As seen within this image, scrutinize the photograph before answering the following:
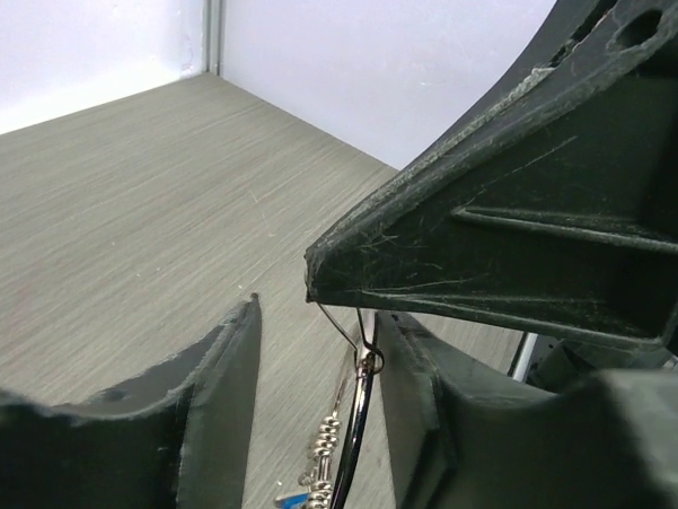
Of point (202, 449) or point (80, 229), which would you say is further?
point (80, 229)

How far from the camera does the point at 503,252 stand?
9.9 centimetres

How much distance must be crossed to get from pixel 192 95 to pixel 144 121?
0.423 feet

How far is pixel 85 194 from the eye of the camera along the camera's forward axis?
0.541 meters

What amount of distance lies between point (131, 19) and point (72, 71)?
126 mm

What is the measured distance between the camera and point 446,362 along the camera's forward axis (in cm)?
9.1

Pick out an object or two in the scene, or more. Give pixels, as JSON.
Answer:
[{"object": "keyring", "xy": [357, 435]}]

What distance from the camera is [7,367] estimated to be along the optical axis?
366 mm

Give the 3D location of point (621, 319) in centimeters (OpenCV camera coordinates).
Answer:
(6.5, 1.5, 10.2)

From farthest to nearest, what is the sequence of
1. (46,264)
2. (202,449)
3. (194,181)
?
1. (194,181)
2. (46,264)
3. (202,449)

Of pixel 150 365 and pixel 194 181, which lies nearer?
pixel 150 365

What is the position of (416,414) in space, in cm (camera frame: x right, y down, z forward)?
(1.5, 3.1, 8.6)

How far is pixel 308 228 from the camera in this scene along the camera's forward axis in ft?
1.930

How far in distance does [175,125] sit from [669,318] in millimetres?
723

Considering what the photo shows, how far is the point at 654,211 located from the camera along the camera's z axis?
3.76 inches

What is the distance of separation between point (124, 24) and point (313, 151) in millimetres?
353

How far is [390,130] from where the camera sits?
2.469ft

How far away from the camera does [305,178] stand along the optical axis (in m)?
0.672
